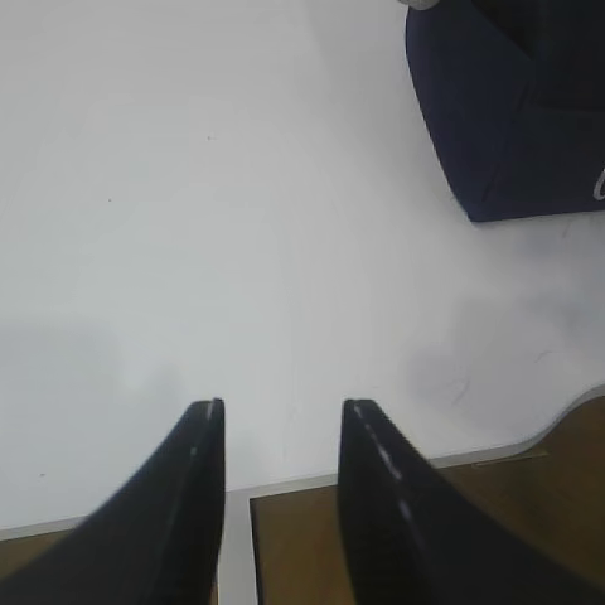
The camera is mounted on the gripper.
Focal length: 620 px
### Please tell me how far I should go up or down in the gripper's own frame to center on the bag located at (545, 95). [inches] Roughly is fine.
2in up

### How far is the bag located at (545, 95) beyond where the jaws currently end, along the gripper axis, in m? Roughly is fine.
0.23m

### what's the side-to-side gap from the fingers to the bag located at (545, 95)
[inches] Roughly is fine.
5in to the right

